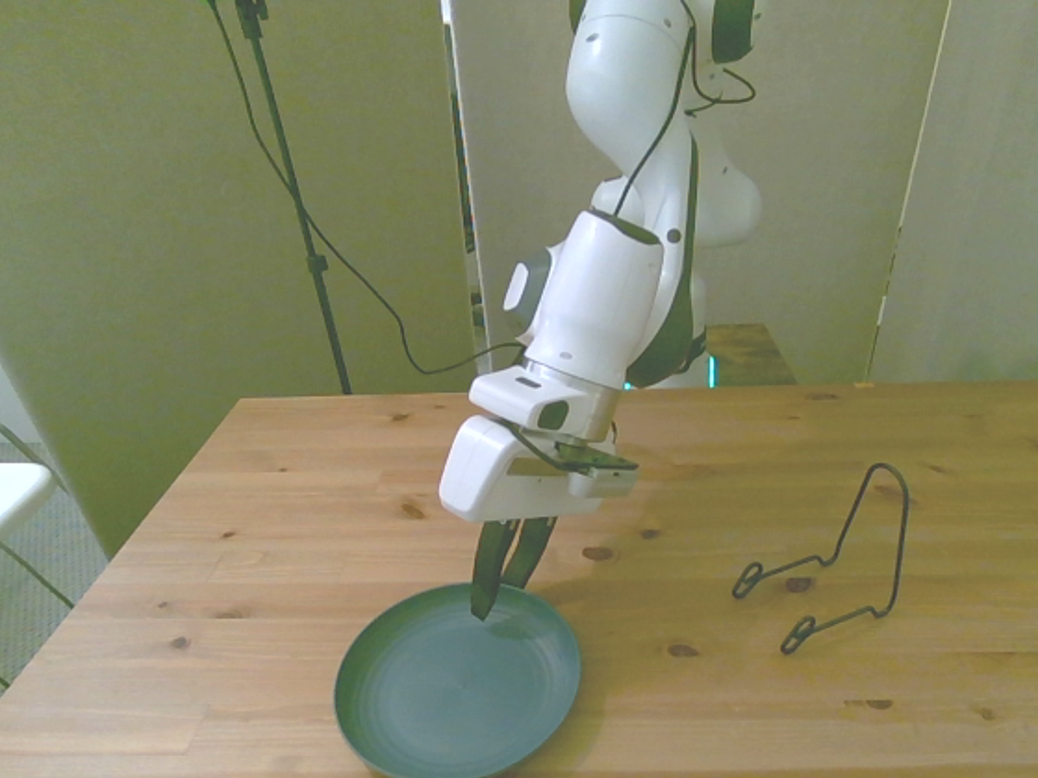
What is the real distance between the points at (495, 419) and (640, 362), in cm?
18.0
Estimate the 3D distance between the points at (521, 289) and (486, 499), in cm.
19.0
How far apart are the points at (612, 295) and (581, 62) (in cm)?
26.4
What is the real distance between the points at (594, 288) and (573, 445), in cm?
12.6
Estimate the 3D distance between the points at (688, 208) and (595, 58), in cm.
15.7
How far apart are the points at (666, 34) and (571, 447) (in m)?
0.389
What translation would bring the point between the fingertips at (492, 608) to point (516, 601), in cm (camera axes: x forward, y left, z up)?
1.0, -2.0, 0.4
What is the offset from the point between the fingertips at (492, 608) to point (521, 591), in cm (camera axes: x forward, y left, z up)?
1.1, -2.5, 1.2
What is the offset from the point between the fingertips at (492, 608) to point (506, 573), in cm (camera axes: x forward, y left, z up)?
1.7, -1.2, 2.8
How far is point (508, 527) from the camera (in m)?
0.588
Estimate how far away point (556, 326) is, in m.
0.564
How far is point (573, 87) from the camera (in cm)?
68.0
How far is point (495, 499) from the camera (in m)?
0.546
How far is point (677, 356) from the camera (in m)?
0.667
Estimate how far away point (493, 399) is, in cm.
53.5
